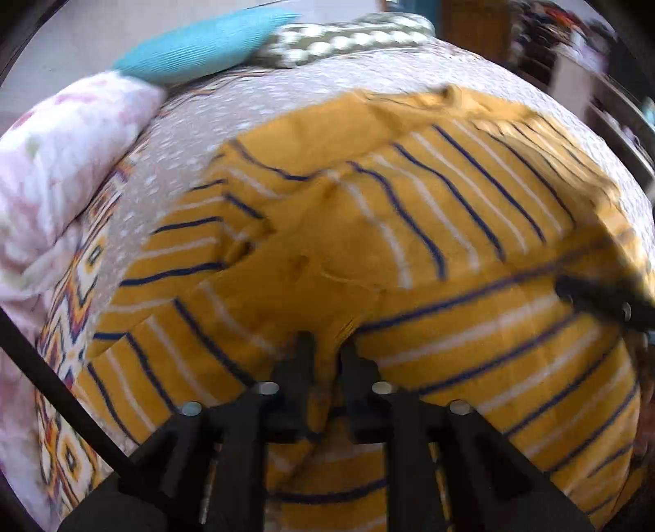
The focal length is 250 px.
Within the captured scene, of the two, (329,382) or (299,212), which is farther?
(299,212)

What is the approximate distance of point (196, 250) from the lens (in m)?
0.157

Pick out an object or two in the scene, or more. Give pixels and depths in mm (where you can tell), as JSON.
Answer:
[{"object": "mustard-yellow sweater", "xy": [408, 230], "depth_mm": 143}, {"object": "turquoise pillow", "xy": [195, 45]}, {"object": "spotted green pillow", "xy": [348, 36]}, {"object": "patterned blanket", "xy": [77, 287]}, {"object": "pink floral quilt", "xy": [52, 176]}]

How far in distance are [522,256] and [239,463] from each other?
0.181 meters

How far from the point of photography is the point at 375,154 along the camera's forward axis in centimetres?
18.6

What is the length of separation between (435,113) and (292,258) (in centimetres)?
22.6

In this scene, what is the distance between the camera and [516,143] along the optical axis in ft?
0.539

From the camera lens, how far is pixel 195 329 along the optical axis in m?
0.120

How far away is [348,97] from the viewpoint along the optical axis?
250 mm

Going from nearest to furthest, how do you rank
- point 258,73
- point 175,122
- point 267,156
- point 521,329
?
point 521,329, point 267,156, point 175,122, point 258,73

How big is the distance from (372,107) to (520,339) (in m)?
0.264

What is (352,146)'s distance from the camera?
0.202m

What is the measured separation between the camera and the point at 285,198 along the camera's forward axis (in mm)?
171

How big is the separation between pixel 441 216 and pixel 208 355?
15.9 cm

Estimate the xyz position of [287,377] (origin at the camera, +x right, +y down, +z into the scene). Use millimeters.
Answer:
(-13, 36, 82)

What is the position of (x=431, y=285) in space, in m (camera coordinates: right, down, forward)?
(0.057, 0.006, 0.128)

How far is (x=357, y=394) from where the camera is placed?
0.076m

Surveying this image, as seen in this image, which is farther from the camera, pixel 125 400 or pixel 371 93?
pixel 371 93
